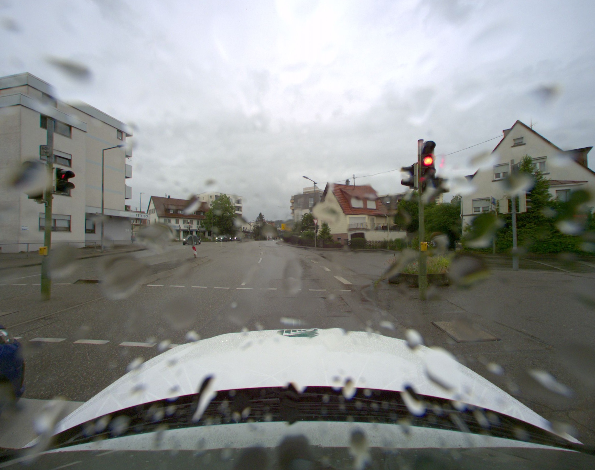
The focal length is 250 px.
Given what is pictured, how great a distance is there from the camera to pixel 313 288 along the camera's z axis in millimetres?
7113

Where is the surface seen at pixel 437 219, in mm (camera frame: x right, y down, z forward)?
(15938, -1769, 28543)

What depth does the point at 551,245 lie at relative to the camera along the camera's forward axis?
17.7 metres

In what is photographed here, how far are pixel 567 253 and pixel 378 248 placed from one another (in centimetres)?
1339

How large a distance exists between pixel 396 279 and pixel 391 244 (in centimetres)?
1948

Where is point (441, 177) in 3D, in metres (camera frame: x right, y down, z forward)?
(3.09, -1.22, 5.39)

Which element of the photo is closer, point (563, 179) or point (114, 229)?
point (563, 179)

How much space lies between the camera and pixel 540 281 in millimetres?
6907

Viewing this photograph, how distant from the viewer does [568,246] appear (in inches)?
677

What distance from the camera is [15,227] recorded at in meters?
19.6

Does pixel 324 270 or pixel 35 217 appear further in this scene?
pixel 35 217

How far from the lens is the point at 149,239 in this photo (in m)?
66.3

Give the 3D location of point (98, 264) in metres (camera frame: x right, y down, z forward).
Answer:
(-10.36, 1.53, 12.73)

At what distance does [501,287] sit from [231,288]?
704 centimetres

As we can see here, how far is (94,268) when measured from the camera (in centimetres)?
1151

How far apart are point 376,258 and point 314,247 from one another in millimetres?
15356

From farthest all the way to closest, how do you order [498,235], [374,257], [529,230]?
[498,235] → [529,230] → [374,257]

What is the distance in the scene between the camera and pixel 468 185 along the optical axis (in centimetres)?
2357

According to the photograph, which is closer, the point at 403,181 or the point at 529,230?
the point at 403,181

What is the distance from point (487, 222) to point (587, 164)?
7598mm

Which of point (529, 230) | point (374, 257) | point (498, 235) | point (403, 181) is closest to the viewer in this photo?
point (403, 181)

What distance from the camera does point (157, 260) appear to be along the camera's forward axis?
46.3ft

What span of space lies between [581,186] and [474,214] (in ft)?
22.0
